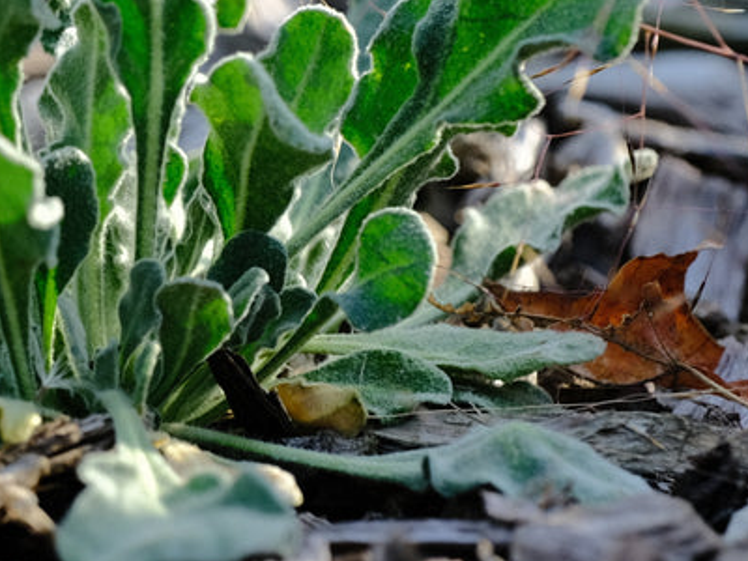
Q: Give me the range from the camera to the plant stem at column 318, row 459.
A: ~42.4 centimeters
Q: How wide do my fingers need to spread to hold the plant stem at column 318, row 459?
A: ~0.3 centimeters
